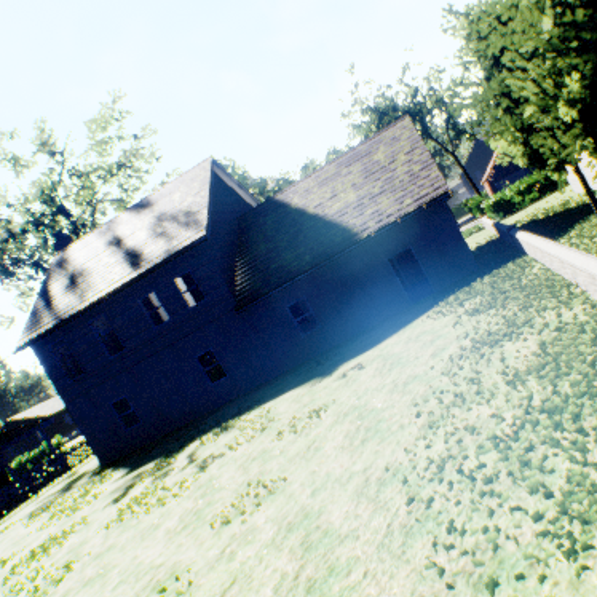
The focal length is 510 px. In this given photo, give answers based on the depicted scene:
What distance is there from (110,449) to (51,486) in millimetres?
7972

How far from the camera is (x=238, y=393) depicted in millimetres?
24189

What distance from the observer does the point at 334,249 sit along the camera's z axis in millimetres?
21615

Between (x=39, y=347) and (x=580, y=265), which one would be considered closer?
(x=580, y=265)

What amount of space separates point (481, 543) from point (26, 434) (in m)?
42.6

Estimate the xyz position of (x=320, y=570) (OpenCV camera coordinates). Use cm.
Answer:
(29, 307, 600)

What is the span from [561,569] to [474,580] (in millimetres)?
778

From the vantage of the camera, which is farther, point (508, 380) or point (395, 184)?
point (395, 184)

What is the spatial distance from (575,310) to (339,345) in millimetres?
13327

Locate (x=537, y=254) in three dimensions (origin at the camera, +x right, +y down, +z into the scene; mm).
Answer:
(7106, -1306, 14217)

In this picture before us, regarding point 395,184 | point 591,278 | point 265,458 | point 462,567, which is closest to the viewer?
point 462,567

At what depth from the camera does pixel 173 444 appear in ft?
70.1

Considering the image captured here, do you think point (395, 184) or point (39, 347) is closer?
point (395, 184)

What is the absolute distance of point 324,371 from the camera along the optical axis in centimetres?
1791

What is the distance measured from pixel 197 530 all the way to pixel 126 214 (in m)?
22.8

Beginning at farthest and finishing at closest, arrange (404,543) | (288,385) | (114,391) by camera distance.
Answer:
(114,391), (288,385), (404,543)

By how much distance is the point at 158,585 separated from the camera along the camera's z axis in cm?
850

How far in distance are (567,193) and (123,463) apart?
27.8 metres

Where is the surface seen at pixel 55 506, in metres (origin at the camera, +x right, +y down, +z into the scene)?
(-9.34, 8.14, 22.48)

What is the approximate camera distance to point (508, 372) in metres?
7.99

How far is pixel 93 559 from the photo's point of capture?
12084 millimetres

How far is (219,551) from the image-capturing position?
27.3ft

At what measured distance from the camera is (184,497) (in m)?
12.6
